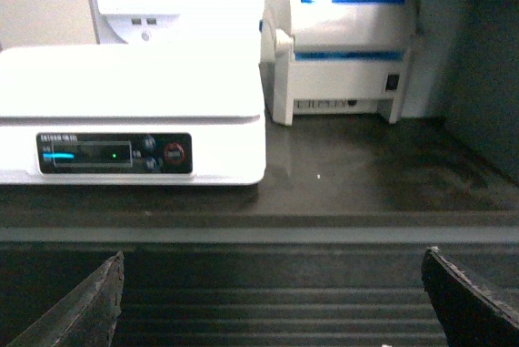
Q: What distance is the blue-topped printer at pixel [335, 38] from the robot's fingertips? Give it in mm.
A: 398 millimeters
